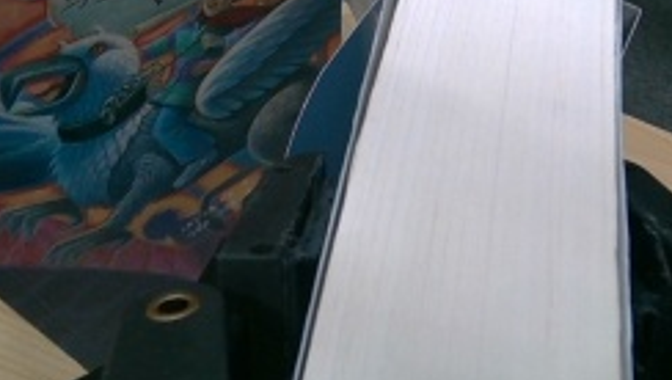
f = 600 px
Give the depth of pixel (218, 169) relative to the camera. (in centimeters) 27.1
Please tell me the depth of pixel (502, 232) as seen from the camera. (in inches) 2.8
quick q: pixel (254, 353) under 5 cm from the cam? nope
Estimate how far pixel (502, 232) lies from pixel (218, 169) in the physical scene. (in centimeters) 21.2
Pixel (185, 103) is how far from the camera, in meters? 0.232
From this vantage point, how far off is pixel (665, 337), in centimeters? 7.2
